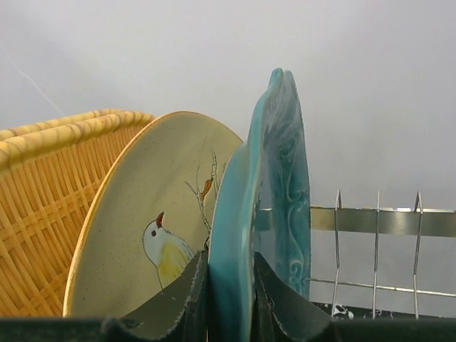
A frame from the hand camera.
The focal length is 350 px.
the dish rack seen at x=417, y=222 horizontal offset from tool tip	15.0 cm to the right
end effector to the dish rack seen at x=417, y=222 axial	9.0 cm
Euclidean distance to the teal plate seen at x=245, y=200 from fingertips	4.6 cm
